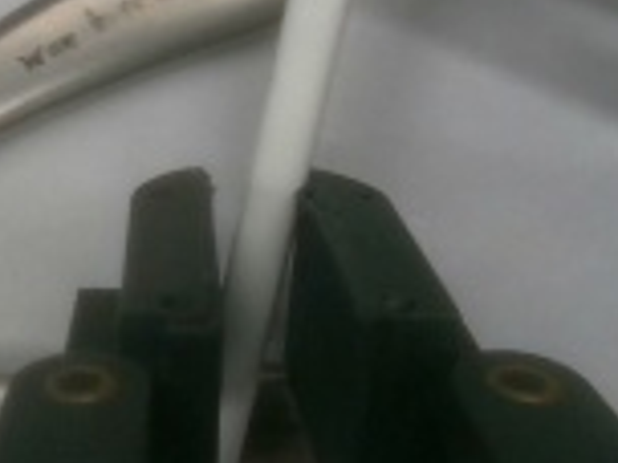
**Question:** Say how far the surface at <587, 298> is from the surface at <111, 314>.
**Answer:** 6.4 cm

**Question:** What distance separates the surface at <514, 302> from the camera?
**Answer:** 11.8 cm

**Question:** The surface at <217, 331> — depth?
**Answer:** 7.3 cm

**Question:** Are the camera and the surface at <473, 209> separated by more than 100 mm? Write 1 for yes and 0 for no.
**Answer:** 1

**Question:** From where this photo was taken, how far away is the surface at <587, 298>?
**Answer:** 11.8 cm

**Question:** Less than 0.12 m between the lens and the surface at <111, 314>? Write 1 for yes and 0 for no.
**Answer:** 1

